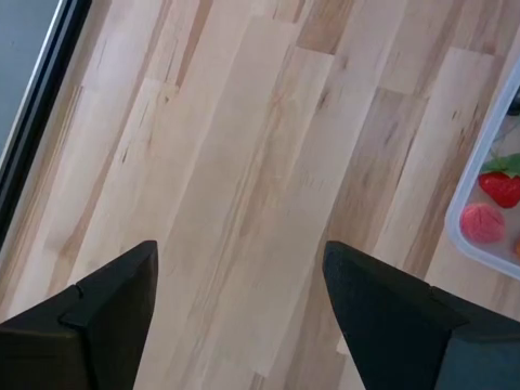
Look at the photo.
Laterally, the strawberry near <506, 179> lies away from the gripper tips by 200 mm to the right.
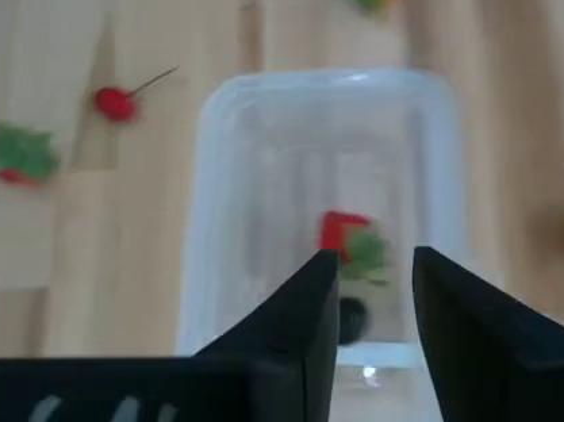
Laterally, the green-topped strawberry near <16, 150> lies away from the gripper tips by 203 mm to the left.
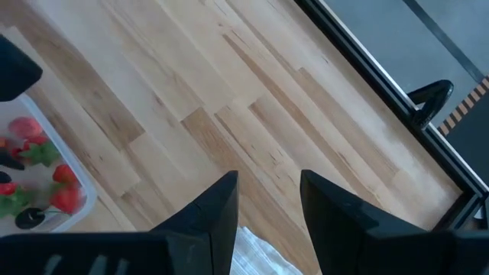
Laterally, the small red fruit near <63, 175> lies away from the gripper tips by 240 mm to the left.
